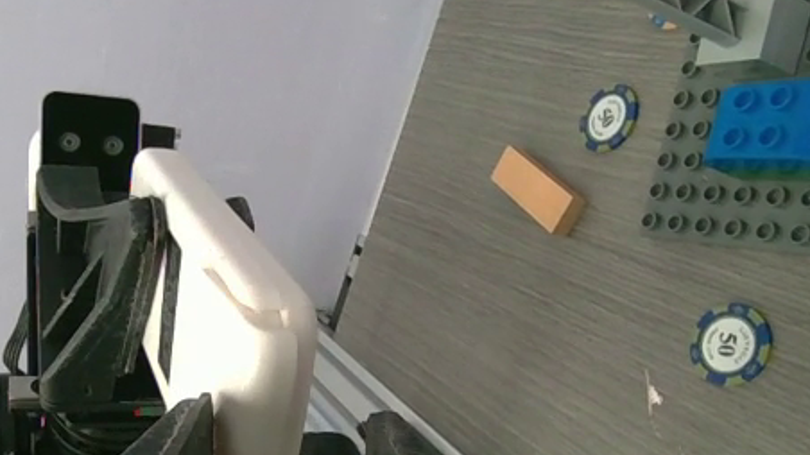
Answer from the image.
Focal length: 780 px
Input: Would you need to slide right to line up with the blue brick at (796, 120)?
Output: yep
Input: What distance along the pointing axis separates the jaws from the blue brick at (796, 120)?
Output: About 18.1 centimeters along the axis.
